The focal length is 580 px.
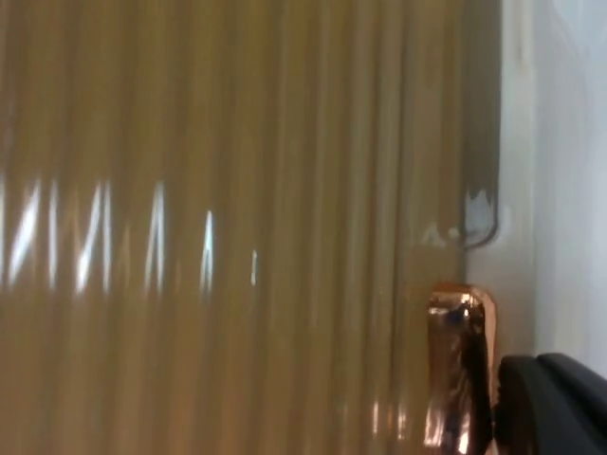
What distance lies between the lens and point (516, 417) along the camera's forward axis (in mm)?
106

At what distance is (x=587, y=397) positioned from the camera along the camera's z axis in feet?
0.319

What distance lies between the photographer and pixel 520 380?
106 millimetres

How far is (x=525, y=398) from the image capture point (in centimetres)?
10.0

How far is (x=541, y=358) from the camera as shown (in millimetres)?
115

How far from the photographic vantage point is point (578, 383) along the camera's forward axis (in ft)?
0.335
